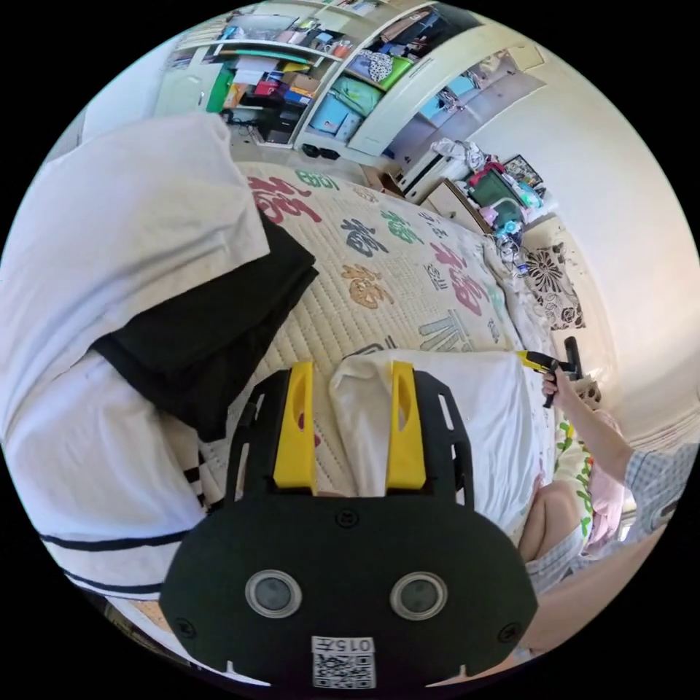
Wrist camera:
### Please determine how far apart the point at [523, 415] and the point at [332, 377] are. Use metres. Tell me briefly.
Just about 0.55 meters.

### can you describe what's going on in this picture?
a fisheye view from a black and yellow gripper shows white and black fabric on a bed with a colorful character print, with a person holding another gripper on the right and cluttered shelves in the back.

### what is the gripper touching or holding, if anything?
a piece of white fabric

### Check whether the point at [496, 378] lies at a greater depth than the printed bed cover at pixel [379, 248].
yes

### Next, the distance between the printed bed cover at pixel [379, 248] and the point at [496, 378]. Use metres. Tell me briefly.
Somewhere around 0.37 meters.

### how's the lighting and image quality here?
it's bright and fairly clear, with strong fisheye distortion and black corners.

